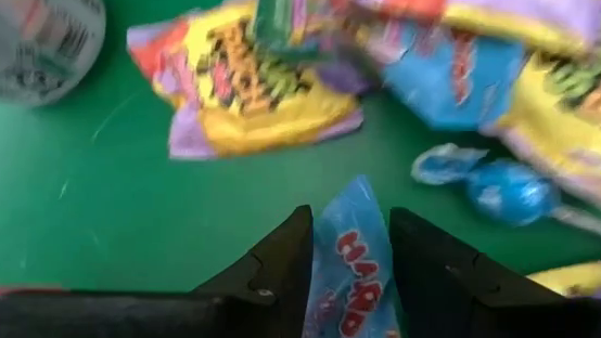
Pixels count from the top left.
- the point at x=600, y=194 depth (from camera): 10cm
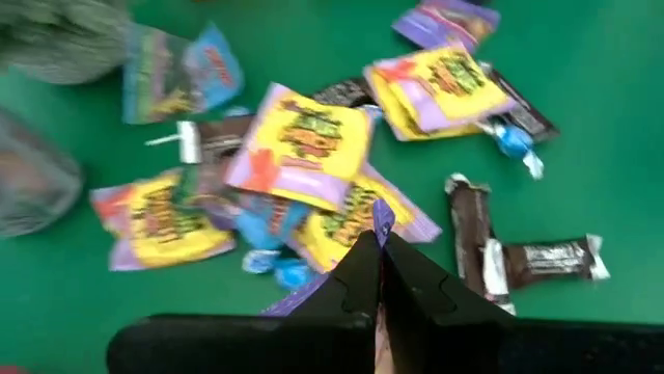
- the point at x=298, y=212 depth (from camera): 20cm
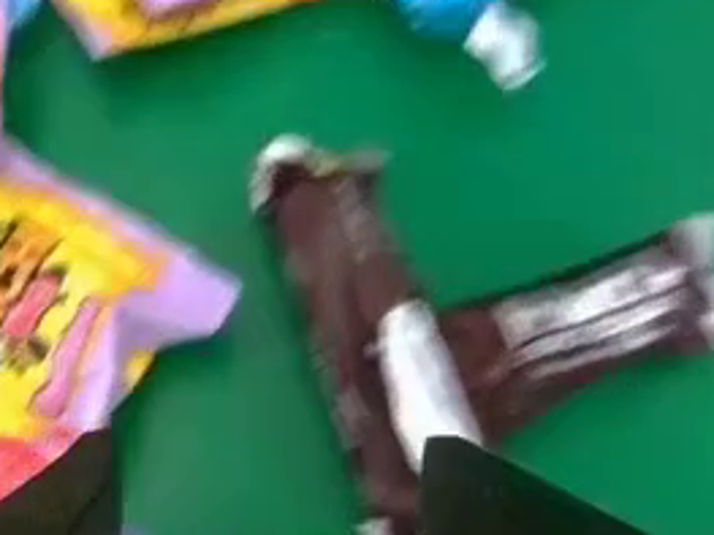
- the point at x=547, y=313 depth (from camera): 17cm
